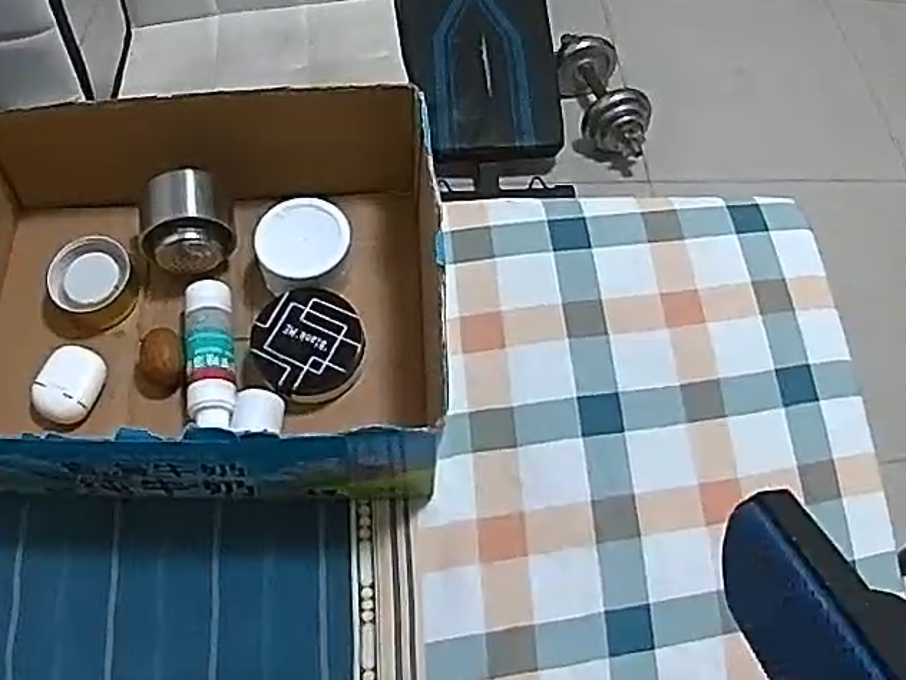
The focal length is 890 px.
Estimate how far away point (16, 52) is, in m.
1.090
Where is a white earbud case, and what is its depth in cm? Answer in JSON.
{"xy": [70, 385], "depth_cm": 55.9}
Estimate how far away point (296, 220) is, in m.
0.605
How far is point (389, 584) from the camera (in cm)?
49.7
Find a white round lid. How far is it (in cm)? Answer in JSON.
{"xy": [301, 241], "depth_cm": 59.6}
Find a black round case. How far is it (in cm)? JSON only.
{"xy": [310, 340], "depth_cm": 56.0}
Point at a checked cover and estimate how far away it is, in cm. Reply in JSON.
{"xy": [635, 418], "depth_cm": 54.3}
